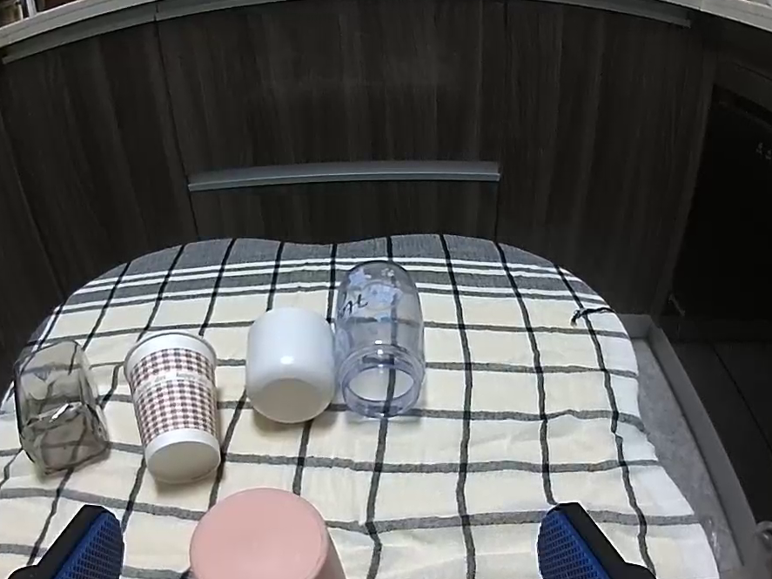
- Which way would a fan aimed from the white cup at [290, 357] at the patterned paper cup at [170, 369] push the air, left or right as seen by the camera? Return JSON.
- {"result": "left"}
- Is this statement false or true: the white cup at [290, 357] is not to the right of the patterned paper cup at [170, 369]? Return JSON.
- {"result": "false"}
